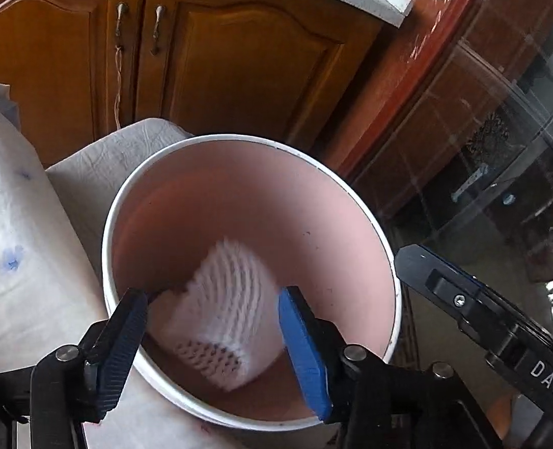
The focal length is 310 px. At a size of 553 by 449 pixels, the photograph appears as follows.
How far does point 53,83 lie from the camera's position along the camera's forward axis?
19.64 inches

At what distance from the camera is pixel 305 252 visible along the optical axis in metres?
0.307

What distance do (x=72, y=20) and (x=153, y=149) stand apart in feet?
1.010

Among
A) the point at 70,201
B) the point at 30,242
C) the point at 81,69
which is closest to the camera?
the point at 30,242

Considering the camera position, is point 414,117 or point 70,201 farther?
point 414,117

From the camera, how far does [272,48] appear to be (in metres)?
0.550

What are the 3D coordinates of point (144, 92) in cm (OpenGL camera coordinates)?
(-27.2, 28.6, -58.8)

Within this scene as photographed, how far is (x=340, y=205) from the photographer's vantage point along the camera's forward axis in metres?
0.261

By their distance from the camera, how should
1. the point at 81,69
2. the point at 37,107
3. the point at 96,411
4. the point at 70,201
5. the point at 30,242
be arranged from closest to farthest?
the point at 96,411 → the point at 30,242 → the point at 70,201 → the point at 81,69 → the point at 37,107

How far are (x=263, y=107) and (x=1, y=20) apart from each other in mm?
610

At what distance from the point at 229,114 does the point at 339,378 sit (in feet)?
2.244

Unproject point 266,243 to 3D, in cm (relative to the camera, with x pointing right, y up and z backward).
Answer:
(-1.0, -1.9, -31.6)

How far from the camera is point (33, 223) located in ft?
0.509

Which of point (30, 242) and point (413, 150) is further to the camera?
point (413, 150)

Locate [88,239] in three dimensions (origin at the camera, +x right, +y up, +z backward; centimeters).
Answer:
(-25.2, -2.2, -37.2)

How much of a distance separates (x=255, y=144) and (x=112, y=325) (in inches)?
7.18

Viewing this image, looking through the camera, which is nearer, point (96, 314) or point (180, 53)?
point (96, 314)

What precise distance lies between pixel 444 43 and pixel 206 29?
0.440 m

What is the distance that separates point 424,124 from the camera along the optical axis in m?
0.531

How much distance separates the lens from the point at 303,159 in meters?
0.250

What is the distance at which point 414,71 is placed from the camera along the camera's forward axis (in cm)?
51.4

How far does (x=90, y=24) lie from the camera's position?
418mm

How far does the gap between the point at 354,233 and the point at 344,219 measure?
0.050 feet
